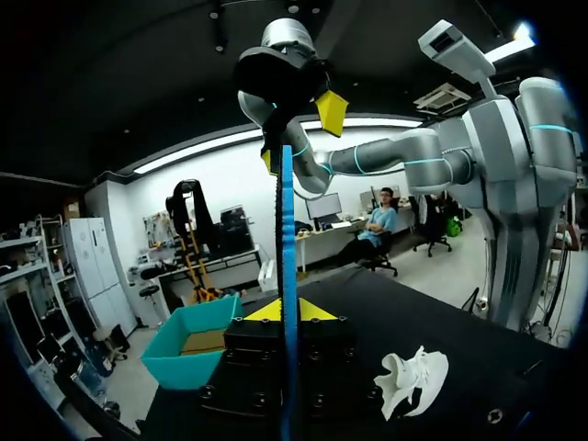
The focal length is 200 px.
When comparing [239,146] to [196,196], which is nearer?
[196,196]

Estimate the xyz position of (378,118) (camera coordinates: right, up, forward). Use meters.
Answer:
(1.660, 2.081, 3.092)

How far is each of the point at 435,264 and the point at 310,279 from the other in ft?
6.953

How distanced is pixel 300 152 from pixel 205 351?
0.761 m

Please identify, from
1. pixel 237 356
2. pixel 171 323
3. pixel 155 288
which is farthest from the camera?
pixel 155 288

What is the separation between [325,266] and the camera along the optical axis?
10.999ft

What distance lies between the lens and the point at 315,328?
76 mm

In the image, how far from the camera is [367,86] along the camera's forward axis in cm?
289.1

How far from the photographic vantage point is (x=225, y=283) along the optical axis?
3141mm

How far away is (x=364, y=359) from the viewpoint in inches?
15.53

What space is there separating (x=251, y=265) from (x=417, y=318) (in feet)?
9.881

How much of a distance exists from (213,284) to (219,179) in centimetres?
182.4

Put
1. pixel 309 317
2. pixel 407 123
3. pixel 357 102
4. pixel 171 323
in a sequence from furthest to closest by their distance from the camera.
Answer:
pixel 407 123
pixel 357 102
pixel 171 323
pixel 309 317

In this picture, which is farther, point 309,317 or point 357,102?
point 357,102

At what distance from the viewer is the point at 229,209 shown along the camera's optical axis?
2832 millimetres

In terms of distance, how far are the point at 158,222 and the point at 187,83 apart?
241.8cm

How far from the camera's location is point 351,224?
2771 millimetres

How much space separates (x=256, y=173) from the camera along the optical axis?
3227mm

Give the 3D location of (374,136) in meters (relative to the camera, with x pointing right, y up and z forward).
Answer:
(1.775, 1.927, 3.632)

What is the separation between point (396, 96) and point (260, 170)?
3.410 meters

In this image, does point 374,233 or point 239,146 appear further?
point 239,146

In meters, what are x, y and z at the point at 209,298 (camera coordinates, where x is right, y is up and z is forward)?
(-1.099, -0.960, 2.264)

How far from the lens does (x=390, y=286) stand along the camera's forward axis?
0.727 meters
